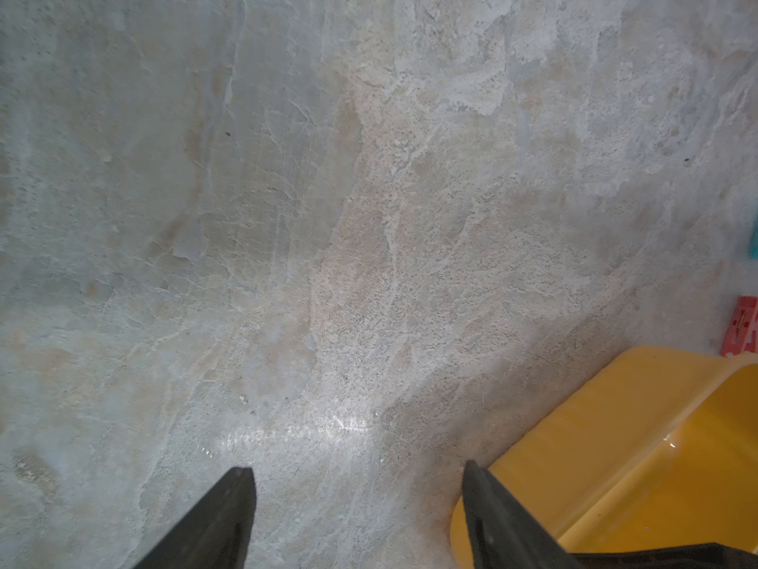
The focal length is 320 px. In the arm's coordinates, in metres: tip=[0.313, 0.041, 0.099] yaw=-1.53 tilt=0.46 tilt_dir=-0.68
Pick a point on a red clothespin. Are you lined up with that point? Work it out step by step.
Red clothespin: at (735, 336)
Where the gripper would land: (313, 371)
Error right in the picture ≈ 0.386 m
Error up in the picture ≈ -0.012 m (as if seen from straight overhead; perspective puts the point's pixel above the landing spot)
Picture right, in the arm's axes = (cos(yaw), sin(yaw)) = (cos(-1.53), sin(-1.53)) = (0.041, -0.999)
Picture up, in the arm's axes = (-sin(yaw), cos(yaw)) = (0.999, 0.041)
Move = error right × picture right + error up × picture up = 0.386 × (0.041, -0.999) + (-0.012) × (0.999, 0.041) = (0.004, -0.386) m
Target = tip + move = (0.313, 0.041) + (0.004, -0.386) = (0.317, -0.345) m
Length of the move = √(0.004² + (-0.386)²) = 0.386 m
Lined up (within 0.02 m)? 0.386 ≥ 0.02, so no
